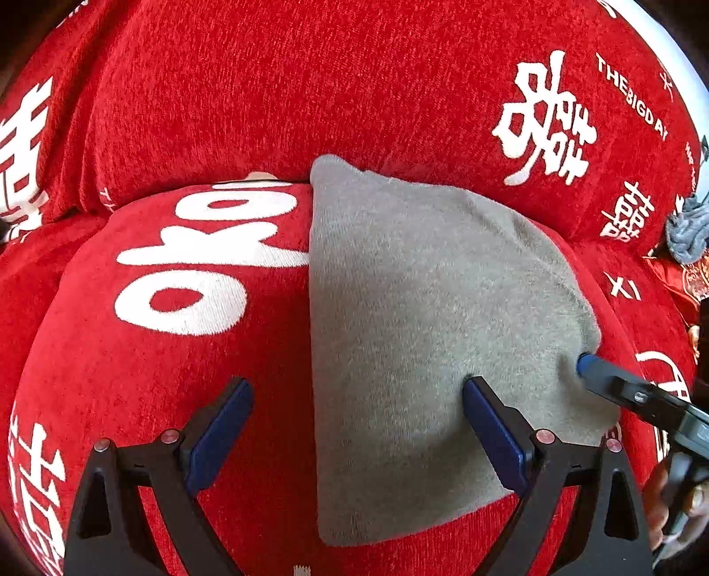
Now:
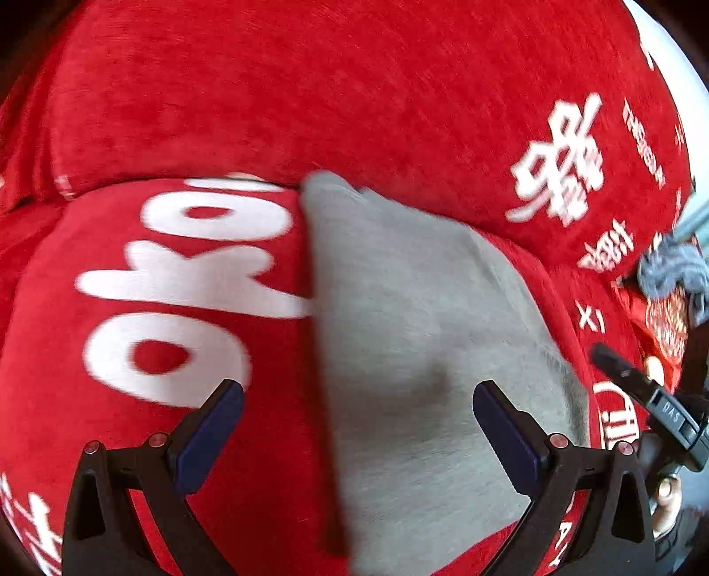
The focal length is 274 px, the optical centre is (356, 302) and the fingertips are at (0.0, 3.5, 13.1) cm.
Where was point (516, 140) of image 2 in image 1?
[487, 103]
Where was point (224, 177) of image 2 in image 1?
[243, 180]
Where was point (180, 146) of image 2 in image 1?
[201, 152]
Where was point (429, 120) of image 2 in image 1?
[400, 100]
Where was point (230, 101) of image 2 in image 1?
[236, 111]
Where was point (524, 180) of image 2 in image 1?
[508, 140]
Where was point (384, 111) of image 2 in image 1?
[359, 99]
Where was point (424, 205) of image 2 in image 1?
[420, 178]
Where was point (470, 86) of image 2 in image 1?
[427, 63]
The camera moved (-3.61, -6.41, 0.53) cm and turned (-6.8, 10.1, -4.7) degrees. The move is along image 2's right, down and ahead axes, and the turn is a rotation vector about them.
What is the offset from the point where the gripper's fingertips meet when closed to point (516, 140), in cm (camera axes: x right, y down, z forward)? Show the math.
Match in image 1: (487, 103)
Lens distortion: too large to triangulate
Depth ≈ 19.2 cm
Right of the camera ≈ 15.1 cm
Down from the camera ≈ -15.3 cm
From the fingertips = (right, down, depth) − fingertips = (15.1, -15.3, 19.2) − (0.0, 3.5, 13.1) = (15.1, -18.8, 6.1) cm
Between the fingers? no
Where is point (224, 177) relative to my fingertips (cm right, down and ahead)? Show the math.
Match in image 1: (243, 180)
Lens distortion: too large to triangulate
Depth ≈ 22.1 cm
Right of the camera ≈ -12.7 cm
Down from the camera ≈ -12.0 cm
From the fingertips = (right, down, depth) − fingertips = (-12.7, -12.0, 22.1) − (0.0, 3.5, 13.1) = (-12.7, -15.5, 9.0) cm
Between the fingers? no
